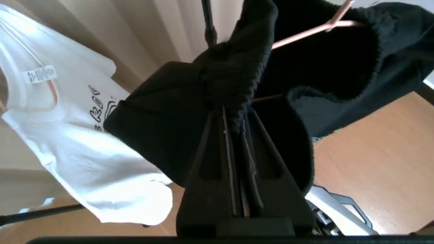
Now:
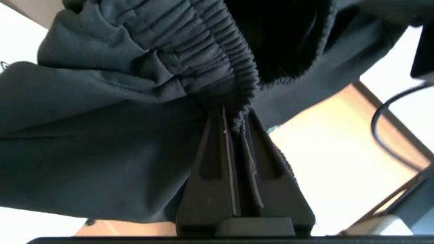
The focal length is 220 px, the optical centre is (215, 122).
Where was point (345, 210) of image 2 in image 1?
[410, 223]
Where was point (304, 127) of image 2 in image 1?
[354, 132]
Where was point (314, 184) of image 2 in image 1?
[369, 192]
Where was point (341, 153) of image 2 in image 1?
[400, 159]
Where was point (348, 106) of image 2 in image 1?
[405, 107]
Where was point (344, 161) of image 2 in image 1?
[405, 168]
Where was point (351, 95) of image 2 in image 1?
[409, 96]
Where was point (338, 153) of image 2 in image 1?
[397, 159]
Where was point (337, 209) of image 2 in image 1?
[399, 221]
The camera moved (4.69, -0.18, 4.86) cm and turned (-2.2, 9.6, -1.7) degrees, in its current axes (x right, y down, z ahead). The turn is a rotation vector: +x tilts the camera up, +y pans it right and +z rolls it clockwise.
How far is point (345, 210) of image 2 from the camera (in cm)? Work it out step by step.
Same point in image 1: (410, 223)
Lens distortion: small
With the camera's turn undone = (410, 223) rotated by (2.2, -9.6, 1.7) degrees = (347, 206)
Parallax in y = 206 - 210 = -4 px, too small to triangulate
Depth: about 123.4 cm
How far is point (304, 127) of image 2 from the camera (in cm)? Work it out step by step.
Same point in image 1: (354, 132)
Lens distortion: small
With the camera's turn undone = (354, 132) rotated by (2.2, -9.6, 1.7) degrees = (307, 126)
Parallax in x = 307 - 304 = 3 px, too small to triangulate
Depth: about 136.3 cm
